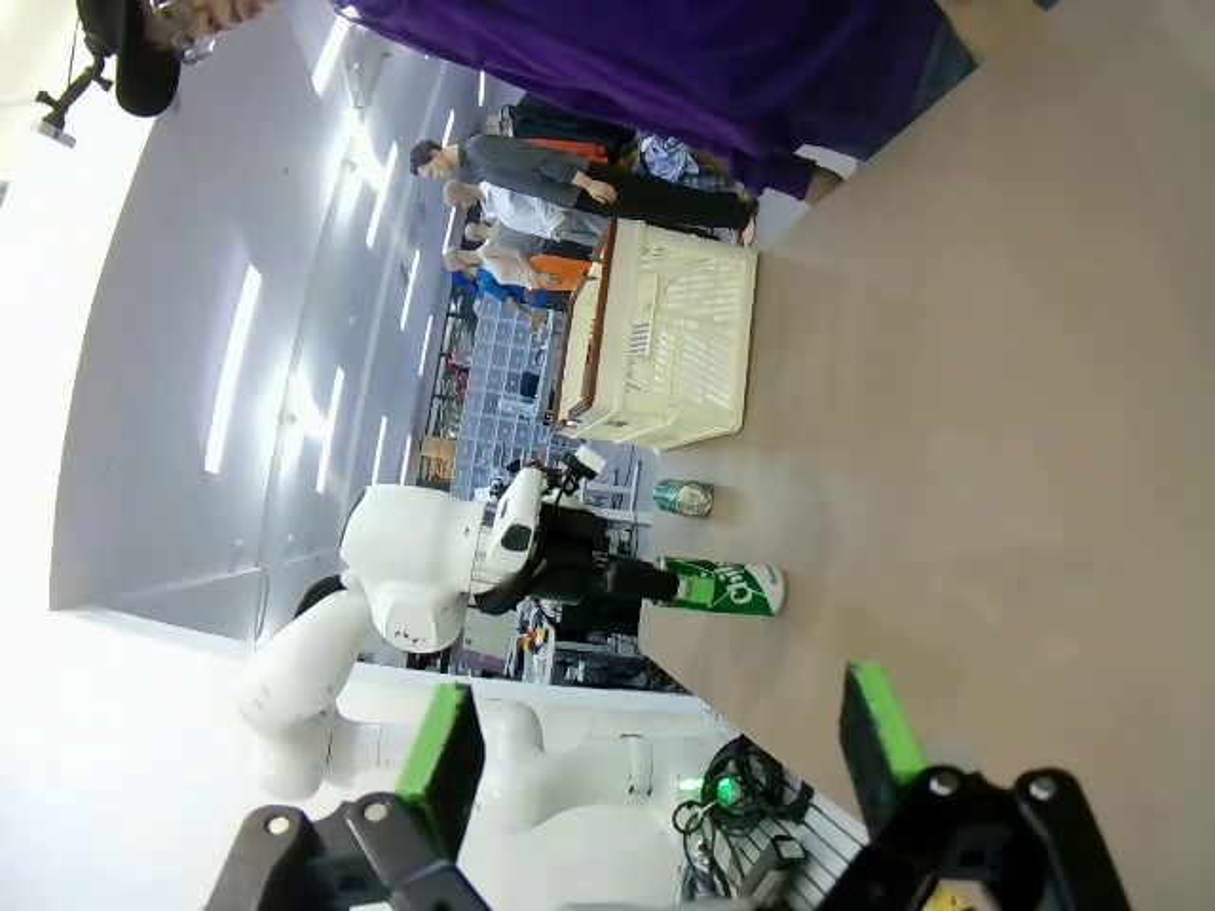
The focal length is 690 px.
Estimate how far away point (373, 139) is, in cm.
453.9
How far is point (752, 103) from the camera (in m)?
0.607
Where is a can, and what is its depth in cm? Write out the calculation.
Pixel: (714, 587)
Edge pixels: (717, 611), (722, 561)
Apparent span = √((722 − 717)² + (611 − 561)²) = 50 px
Physical span ≈ 4.9 cm
Distance = focal length × physical span ÷ apparent span = 690 × 4.9 ÷ 50 = 67.6 cm
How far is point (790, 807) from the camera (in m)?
0.774
